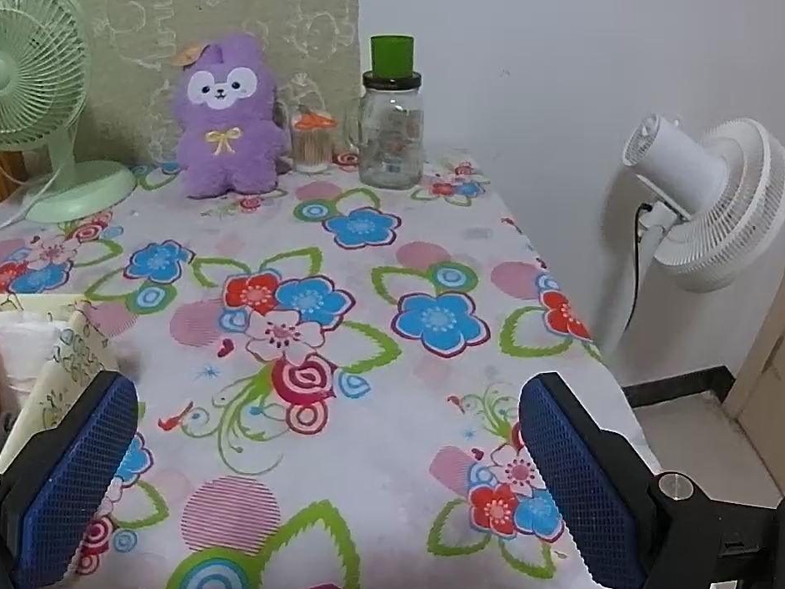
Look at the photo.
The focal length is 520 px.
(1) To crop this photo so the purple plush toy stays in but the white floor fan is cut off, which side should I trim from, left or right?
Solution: Right
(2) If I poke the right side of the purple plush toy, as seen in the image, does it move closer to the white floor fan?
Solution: No
